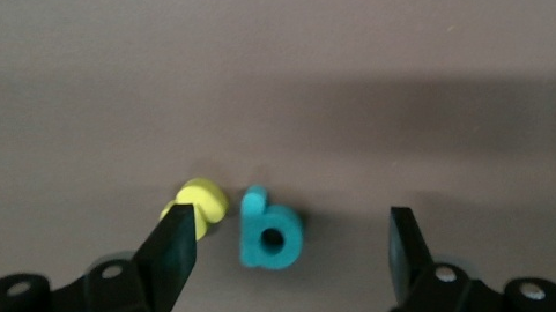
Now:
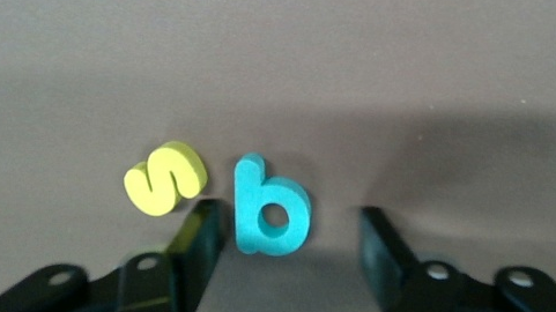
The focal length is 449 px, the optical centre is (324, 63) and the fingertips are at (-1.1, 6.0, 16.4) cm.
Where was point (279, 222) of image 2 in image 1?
[277, 242]
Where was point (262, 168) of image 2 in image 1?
[264, 199]
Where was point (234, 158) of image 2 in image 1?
[241, 191]
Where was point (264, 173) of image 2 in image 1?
[265, 204]
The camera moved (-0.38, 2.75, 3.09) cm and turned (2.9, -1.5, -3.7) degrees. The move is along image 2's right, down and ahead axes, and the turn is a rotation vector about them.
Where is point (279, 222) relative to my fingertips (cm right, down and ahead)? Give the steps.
Same point in image 1: (277, 242)
Lens distortion: small
With the camera's turn undone = (277, 242) rotated by (-2.9, 1.5, 3.7) degrees = (276, 265)
Parallax in y = 265 - 222 = 43 px
Pixels from centre = 265 - 63 = 202 px
Depth = (focal length * move down - pixels from centre * move ahead) / parallax = (449 * 2.75 - 202 * 3.09) / 43 = (1234.75 - 624.18) / 43 = 610.57 / 43 = 14.2 cm
Right of the camera = (x - centre x) * depth / focal length = (279 - 324) * 14.2 / 449 = -1.4 cm
Down from the camera = (y - centre y) * depth / focal length = (222 - 63) * 14.2 / 449 = 5.0 cm
Offset = (right, down, depth) - fingertips = (-1.4, 5.0, 14.2) - (-1.1, 6.0, 16.4) = (-0.3, -1.0, -2.2) cm
If I closed now, would that point be between the fingertips? maybe
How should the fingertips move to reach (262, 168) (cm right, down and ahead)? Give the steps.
Same point in image 1: (264, 199)
Lens distortion: small
With the camera's turn undone = (264, 199) rotated by (-2.9, 1.5, 3.7) degrees = (266, 220)
Parallax in y = 220 - 168 = 52 px
Pixels from centre = 220 - 63 = 157 px
Depth = (focal length * move down - pixels from centre * move ahead) / parallax = (449 * 2.75 - 157 * 3.09) / 52 = (1234.75 - 485.13) / 52 = 749.62 / 52 = 14.4 cm
Right of the camera = (x - centre x) * depth / focal length = (262 - 324) * 14.4 / 449 = -2.0 cm
Down from the camera = (y - centre y) * depth / focal length = (168 - 63) * 14.4 / 449 = 3.4 cm
Offset = (right, down, depth) - fingertips = (-2.0, 3.4, 14.4) - (-1.1, 6.0, 16.4) = (-0.9, -2.6, -2.0) cm
If I closed now, would that point be between the fingertips? no
